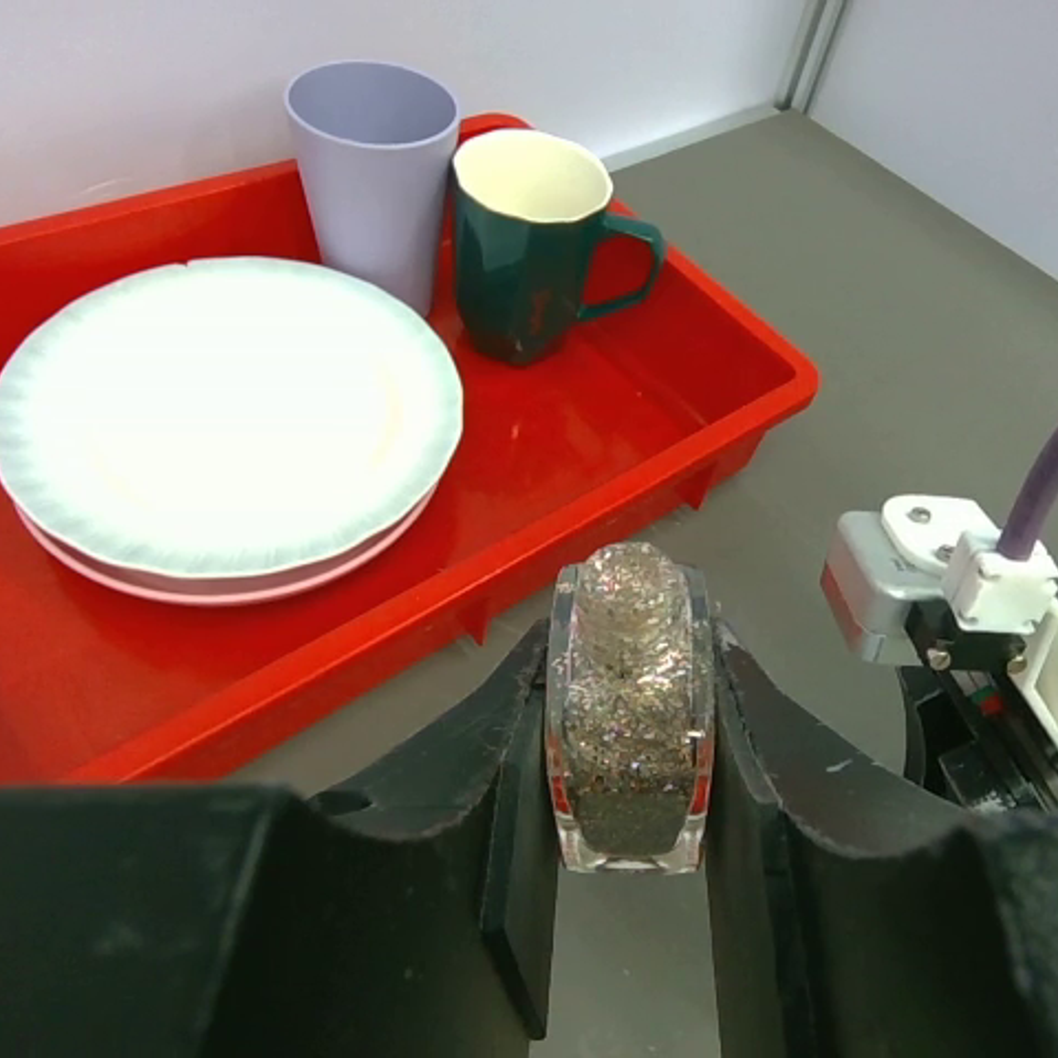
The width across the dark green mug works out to 9.7 cm.
